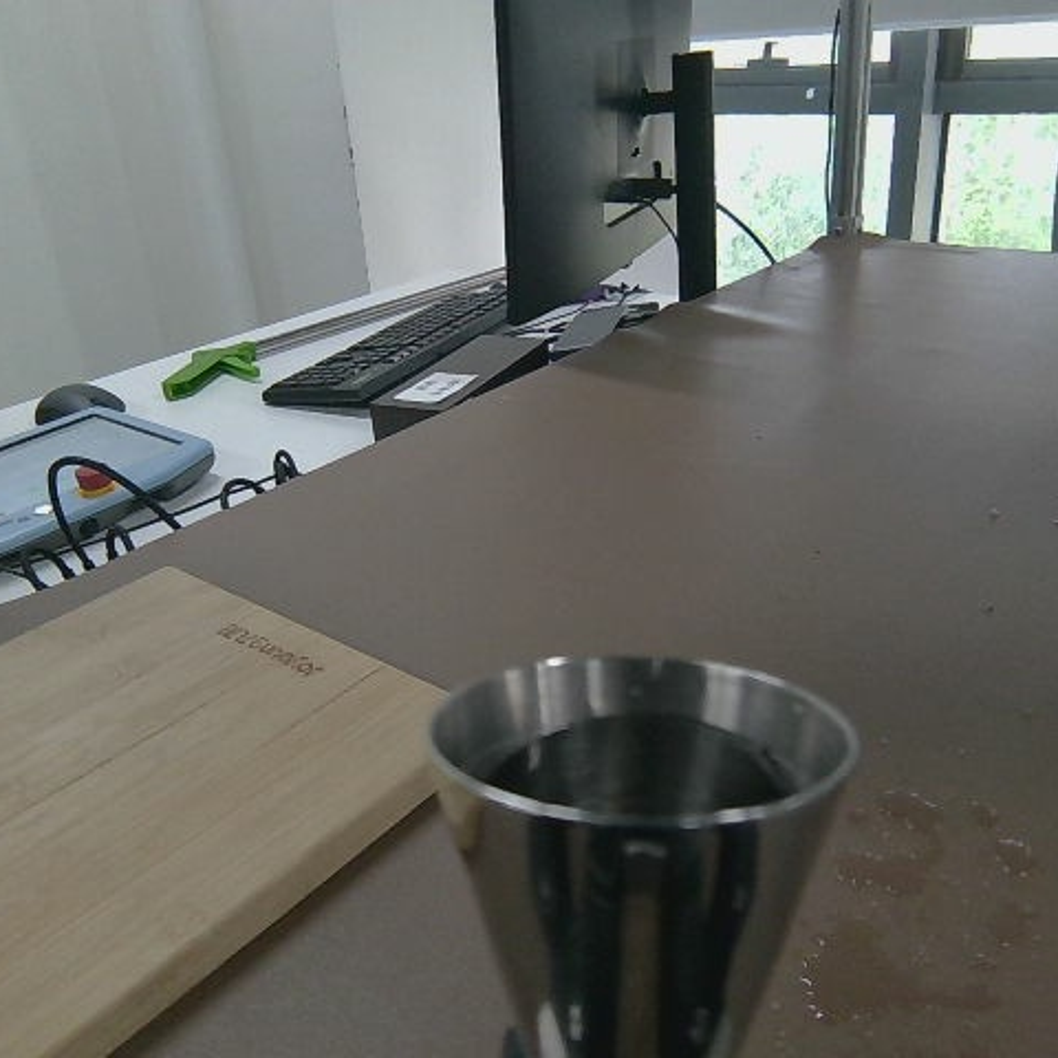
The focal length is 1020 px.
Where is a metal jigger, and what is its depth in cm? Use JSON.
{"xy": [662, 913], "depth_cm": 10.0}
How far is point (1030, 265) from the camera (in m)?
1.111
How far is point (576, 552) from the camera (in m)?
0.584
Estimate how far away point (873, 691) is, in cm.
44.9
